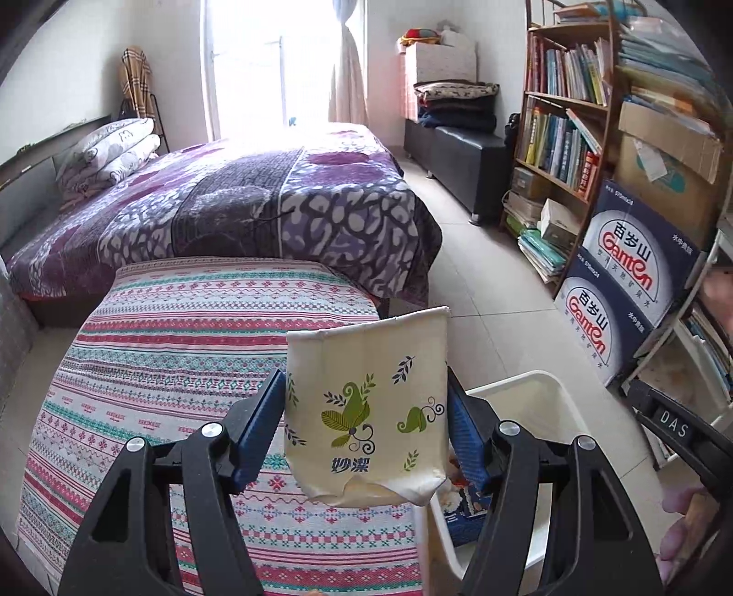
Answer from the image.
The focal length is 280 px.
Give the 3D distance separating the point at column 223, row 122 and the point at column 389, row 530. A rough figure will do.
2.95 m

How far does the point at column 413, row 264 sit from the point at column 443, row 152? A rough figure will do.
1.14 m

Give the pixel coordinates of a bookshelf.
column 563, row 128

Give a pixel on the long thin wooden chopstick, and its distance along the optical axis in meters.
No long thin wooden chopstick visible

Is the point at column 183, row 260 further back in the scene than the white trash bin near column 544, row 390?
Yep

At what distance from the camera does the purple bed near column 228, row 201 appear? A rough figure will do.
0.53 m

